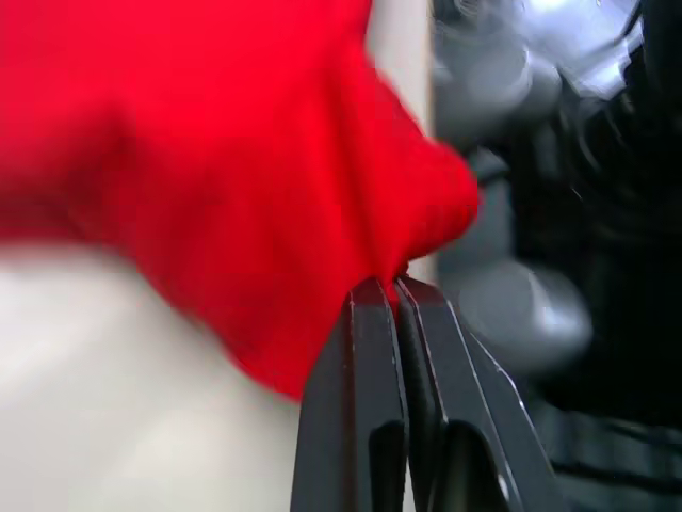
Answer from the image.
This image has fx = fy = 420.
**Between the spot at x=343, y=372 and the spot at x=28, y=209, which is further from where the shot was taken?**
The spot at x=28, y=209.

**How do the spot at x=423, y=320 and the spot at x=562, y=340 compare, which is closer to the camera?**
The spot at x=423, y=320.

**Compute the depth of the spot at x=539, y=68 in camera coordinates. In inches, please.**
16.2 inches.

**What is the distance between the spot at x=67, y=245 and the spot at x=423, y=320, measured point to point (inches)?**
6.0 inches.

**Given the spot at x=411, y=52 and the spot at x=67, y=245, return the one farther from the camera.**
The spot at x=411, y=52.

